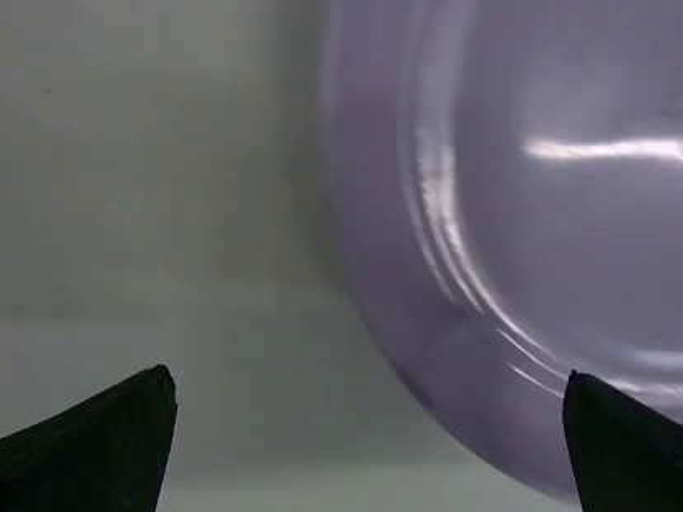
Find out if the lavender plate at pixel [662, 156] is farther than 3 in from the camera
Format: JSON
Answer:
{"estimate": true}
What's the straight distance from the spot at pixel [277, 420] over to the spot at pixel [189, 173], in inches? Roughly is fine. Format: JSON
Answer:
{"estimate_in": 3}
How far is the spot at pixel [151, 113] from where the picture was taken, in inches? Roughly is fine. Format: JSON
Answer:
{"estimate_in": 6}
I'm checking: the spot at pixel [594, 418] further than 2.1 in from the camera? Format: JSON
Answer:
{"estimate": true}
Tell me which of the spot at pixel [277, 420] and the spot at pixel [571, 429] is more distant from the lens. Format: JSON
Answer:
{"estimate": "spot at pixel [277, 420]"}
I need to know which is nearer the camera, the spot at pixel [189, 173] or the spot at pixel [576, 405]. Format: JSON
Answer:
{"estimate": "spot at pixel [576, 405]"}
